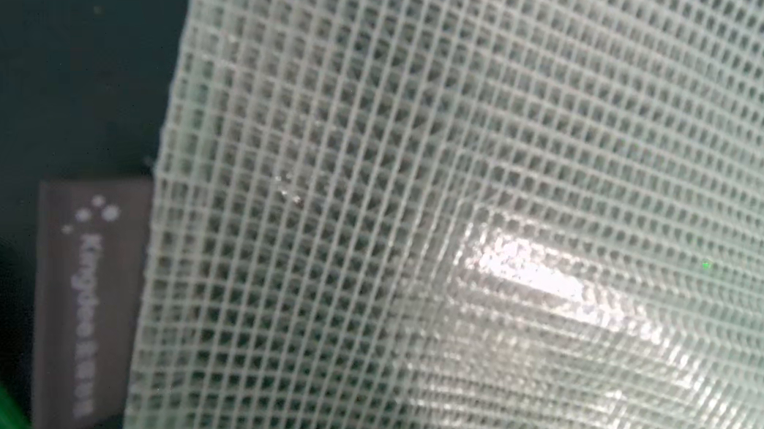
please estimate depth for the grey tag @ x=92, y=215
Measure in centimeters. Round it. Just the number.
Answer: 7
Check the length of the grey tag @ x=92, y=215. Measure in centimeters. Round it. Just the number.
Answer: 4
